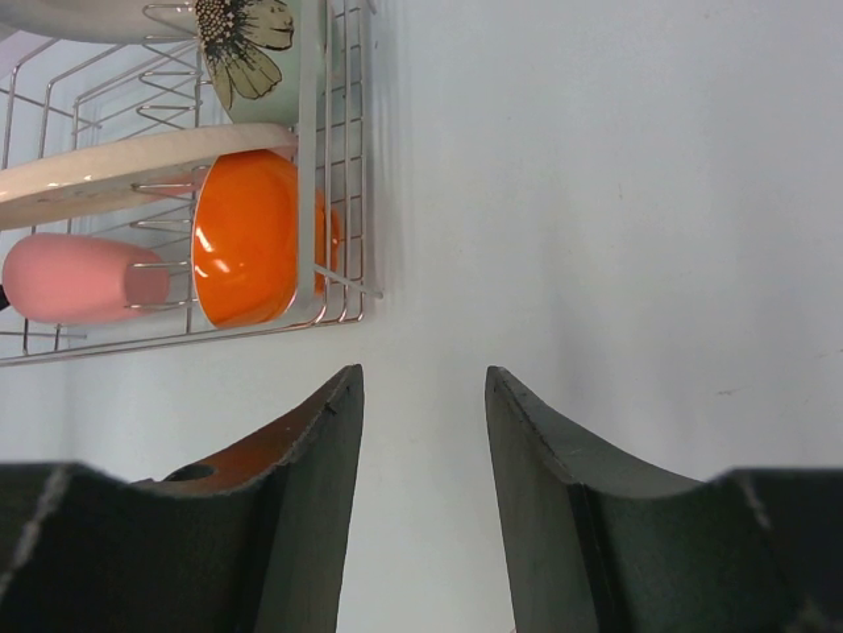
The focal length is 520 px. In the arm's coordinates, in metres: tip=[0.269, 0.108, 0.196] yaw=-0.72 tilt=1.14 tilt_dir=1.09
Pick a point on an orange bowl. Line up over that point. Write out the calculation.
Orange bowl: pixel (244, 253)
Where the gripper would land: (565, 398)
Error right in the picture ≈ -0.117 m
Error up in the picture ≈ 0.067 m
Picture right, in the arm's axes = (cos(yaw), sin(yaw)) = (cos(-0.72), sin(-0.72)) = (0.752, -0.659)
Picture up, in the arm's axes = (-sin(yaw), cos(yaw)) = (0.659, 0.752)
Move = error right × picture right + error up × picture up = -0.117 × (0.752, -0.659) + 0.067 × (0.659, 0.752) = (-0.044, 0.127) m
Goal = tip + move = (0.269, 0.108) + (-0.044, 0.127) = (0.225, 0.235) m
Distance to move = √((-0.044)² + 0.127²) = 0.134 m
Lined up to begin with (within 0.02 m)? 0.134 ≥ 0.02, so no
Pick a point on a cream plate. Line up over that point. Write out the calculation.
Cream plate: pixel (88, 181)
Where the gripper would land: (565, 398)
Error right in the picture ≈ -0.150 m
Error up in the picture ≈ 0.088 m
Picture right, in the arm's axes = (cos(yaw), sin(yaw)) = (cos(-0.72), sin(-0.72)) = (0.752, -0.659)
Picture up, in the arm's axes = (-sin(yaw), cos(yaw)) = (0.659, 0.752)
Move = error right × picture right + error up × picture up = -0.150 × (0.752, -0.659) + 0.088 × (0.659, 0.752) = (-0.055, 0.165) m
Goal = tip + move = (0.269, 0.108) + (-0.055, 0.165) = (0.214, 0.273) m
Distance to move = √((-0.055)² + 0.165²) = 0.174 m
Lined up to begin with (within 0.02 m)? 0.174 ≥ 0.02, so no
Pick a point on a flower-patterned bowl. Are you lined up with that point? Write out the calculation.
Flower-patterned bowl: pixel (250, 38)
Where the gripper would land: (565, 398)
Error right in the picture ≈ -0.127 m
Error up in the picture ≈ 0.192 m
Picture right, in the arm's axes = (cos(yaw), sin(yaw)) = (cos(-0.72), sin(-0.72)) = (0.752, -0.659)
Picture up, in the arm's axes = (-sin(yaw), cos(yaw)) = (0.659, 0.752)
Move = error right × picture right + error up × picture up = -0.127 × (0.752, -0.659) + 0.192 × (0.659, 0.752) = (0.031, 0.228) m
Goal = tip + move = (0.269, 0.108) + (0.031, 0.228) = (0.300, 0.336) m
Distance to move = √(0.031² + 0.228²) = 0.230 m
Lined up (within 0.02 m)? 0.230 ≥ 0.02, so no
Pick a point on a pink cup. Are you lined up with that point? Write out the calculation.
Pink cup: pixel (74, 280)
Where the gripper would land: (565, 398)
Error right in the picture ≈ -0.335 m
Error up in the picture ≈ 0.093 m
Picture right, in the arm's axes = (cos(yaw), sin(yaw)) = (cos(-0.72), sin(-0.72)) = (0.752, -0.659)
Picture up, in the arm's axes = (-sin(yaw), cos(yaw)) = (0.659, 0.752)
Move = error right × picture right + error up × picture up = -0.335 × (0.752, -0.659) + 0.093 × (0.659, 0.752) = (-0.191, 0.291) m
Goal = tip + move = (0.269, 0.108) + (-0.191, 0.291) = (0.078, 0.399) m
Distance to move = √((-0.191)² + 0.291²) = 0.348 m
Lined up (within 0.02 m)? 0.348 ≥ 0.02, so no
